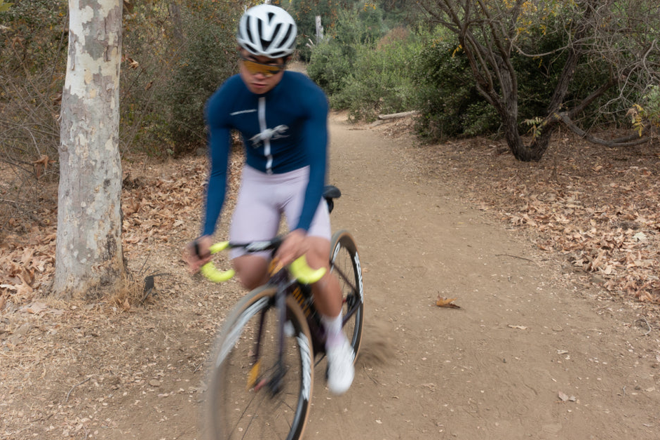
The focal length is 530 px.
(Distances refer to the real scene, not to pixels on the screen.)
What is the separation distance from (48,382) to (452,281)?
12.5 ft

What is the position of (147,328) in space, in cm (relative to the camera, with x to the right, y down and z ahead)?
(-149, 87, 432)

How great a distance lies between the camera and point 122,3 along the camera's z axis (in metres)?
4.10

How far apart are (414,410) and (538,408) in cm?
80

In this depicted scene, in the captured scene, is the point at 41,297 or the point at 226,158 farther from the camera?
the point at 41,297

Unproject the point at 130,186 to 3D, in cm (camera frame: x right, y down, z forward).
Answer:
(-366, -63, 950)

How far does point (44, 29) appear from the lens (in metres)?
6.86

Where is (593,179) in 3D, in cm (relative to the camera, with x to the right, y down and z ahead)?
(432, -69, 884)

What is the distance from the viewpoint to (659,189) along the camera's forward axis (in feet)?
25.3

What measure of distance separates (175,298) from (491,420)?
2.90 meters

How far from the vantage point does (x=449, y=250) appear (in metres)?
6.53

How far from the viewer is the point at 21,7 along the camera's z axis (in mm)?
6529

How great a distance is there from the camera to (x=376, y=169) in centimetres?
1141

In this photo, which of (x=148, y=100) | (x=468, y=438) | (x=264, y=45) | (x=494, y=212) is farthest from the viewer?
(x=148, y=100)

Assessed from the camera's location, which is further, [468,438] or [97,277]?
[97,277]

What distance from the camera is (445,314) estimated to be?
16.0 feet

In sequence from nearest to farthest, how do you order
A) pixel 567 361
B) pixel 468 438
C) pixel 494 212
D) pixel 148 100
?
pixel 468 438
pixel 567 361
pixel 494 212
pixel 148 100

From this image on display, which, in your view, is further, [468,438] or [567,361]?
[567,361]

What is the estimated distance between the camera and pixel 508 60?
378 inches

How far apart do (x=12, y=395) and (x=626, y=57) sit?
373 inches

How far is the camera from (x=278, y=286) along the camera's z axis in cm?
270

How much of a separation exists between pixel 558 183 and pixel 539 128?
3.56 ft

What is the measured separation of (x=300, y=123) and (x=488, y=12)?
768cm
